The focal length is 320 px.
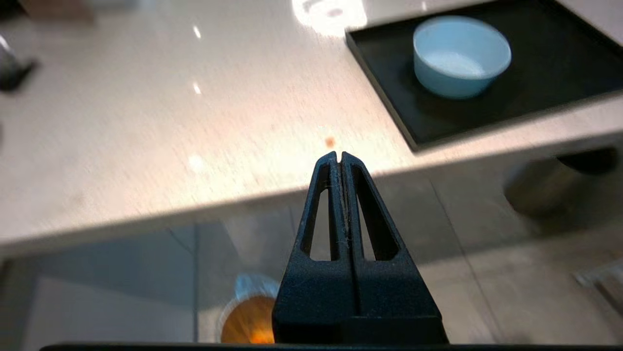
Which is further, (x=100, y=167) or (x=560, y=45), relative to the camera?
(x=560, y=45)

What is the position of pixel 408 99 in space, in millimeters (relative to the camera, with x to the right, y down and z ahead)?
(130, -112, 428)

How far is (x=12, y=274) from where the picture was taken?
1.266 ft

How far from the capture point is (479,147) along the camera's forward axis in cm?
39.0

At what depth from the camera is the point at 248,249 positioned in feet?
3.867

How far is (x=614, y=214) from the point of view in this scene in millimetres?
1078

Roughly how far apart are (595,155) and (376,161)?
106.9cm

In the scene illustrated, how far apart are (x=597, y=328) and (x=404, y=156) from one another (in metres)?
1.147

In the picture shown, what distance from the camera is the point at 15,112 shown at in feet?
1.419

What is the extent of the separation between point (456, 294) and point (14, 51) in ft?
4.238

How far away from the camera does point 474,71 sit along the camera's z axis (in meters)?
0.439

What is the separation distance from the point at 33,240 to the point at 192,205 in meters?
0.178

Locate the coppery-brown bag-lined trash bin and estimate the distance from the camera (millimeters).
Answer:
(246,317), 879 millimeters

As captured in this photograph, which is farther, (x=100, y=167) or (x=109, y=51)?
(x=109, y=51)

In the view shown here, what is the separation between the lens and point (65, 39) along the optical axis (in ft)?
1.708

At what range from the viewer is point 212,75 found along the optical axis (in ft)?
1.529

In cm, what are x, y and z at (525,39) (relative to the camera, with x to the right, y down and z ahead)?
(34.0, -22.7, 49.7)

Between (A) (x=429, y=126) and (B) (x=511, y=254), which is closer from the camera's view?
(A) (x=429, y=126)
